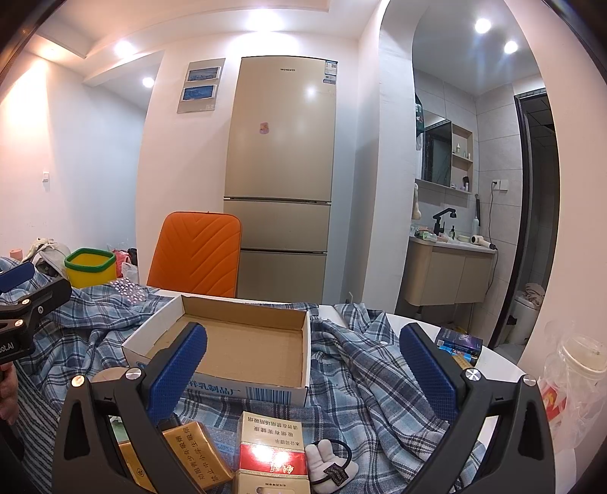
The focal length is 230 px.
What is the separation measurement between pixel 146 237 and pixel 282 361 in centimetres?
178.5

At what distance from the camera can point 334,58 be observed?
1343 mm

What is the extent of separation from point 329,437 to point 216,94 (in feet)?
6.39

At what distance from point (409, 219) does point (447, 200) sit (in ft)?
2.55

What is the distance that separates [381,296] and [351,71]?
1.70m

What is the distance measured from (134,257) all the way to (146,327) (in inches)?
111.63

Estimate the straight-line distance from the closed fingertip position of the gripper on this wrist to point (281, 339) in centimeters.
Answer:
26.1

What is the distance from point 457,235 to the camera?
1.69 m

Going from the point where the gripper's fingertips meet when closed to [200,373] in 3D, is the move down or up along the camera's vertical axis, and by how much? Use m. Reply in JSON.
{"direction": "down", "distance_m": 0.091}

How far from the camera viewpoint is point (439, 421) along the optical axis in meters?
0.17

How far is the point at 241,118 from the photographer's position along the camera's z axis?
97.6cm

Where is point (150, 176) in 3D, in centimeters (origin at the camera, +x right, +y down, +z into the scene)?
(-119.3, -62.3, 145.8)

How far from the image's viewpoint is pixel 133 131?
7.675ft

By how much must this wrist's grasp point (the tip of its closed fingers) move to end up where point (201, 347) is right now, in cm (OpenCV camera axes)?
(-5.2, 0.8, -2.8)

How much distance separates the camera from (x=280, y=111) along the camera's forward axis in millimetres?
982

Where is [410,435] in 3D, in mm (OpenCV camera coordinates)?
(106, 178, 162)

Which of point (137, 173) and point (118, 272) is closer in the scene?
point (137, 173)

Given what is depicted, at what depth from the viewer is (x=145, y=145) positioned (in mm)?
1391

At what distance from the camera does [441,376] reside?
0.07 metres

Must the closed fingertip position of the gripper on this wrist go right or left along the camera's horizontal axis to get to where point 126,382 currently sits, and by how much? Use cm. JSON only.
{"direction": "left", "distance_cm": 6.2}

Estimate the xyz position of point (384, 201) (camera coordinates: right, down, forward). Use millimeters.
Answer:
(440, -299, 1191)

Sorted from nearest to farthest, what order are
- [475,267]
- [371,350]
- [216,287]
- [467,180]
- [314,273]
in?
[371,350] → [216,287] → [314,273] → [475,267] → [467,180]

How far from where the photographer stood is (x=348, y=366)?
0.979 ft

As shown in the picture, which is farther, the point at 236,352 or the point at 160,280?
the point at 160,280

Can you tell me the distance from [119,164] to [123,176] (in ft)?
0.66

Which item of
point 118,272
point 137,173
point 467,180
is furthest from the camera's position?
point 118,272

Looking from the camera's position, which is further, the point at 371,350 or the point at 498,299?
the point at 498,299
